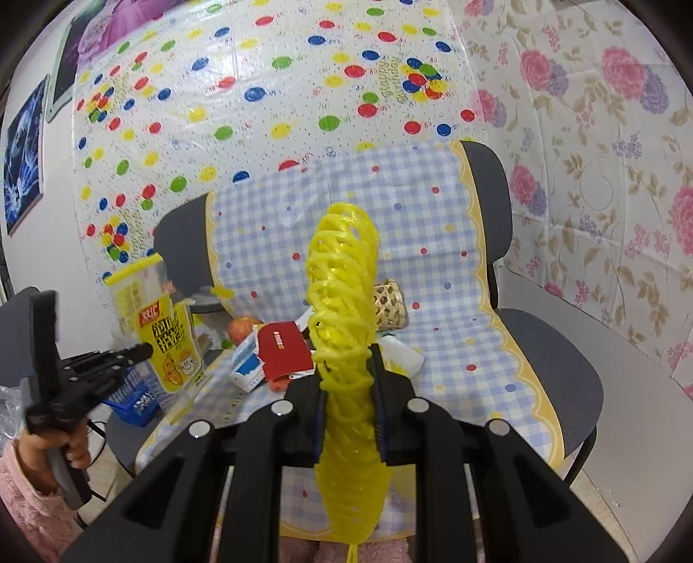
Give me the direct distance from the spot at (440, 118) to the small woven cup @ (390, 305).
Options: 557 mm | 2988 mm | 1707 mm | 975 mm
557 mm
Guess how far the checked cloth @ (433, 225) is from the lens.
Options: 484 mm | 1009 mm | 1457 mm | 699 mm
484 mm
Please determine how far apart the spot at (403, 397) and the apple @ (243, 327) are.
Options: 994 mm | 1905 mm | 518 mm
518 mm
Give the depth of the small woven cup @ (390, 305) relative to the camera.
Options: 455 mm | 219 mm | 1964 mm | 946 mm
455 mm
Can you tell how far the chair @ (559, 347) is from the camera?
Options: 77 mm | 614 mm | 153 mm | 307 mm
307 mm
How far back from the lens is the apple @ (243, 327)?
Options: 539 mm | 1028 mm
539 mm
